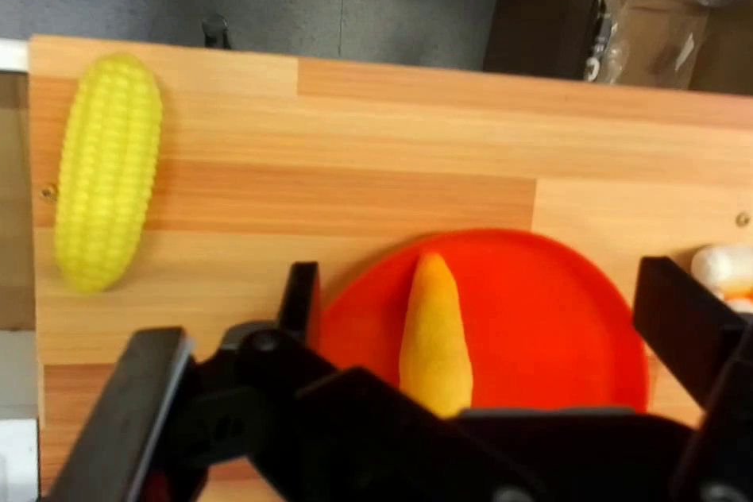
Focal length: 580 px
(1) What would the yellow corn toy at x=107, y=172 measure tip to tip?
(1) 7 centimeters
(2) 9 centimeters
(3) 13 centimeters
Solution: (2)
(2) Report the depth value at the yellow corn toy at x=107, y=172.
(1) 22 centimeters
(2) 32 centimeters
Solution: (1)
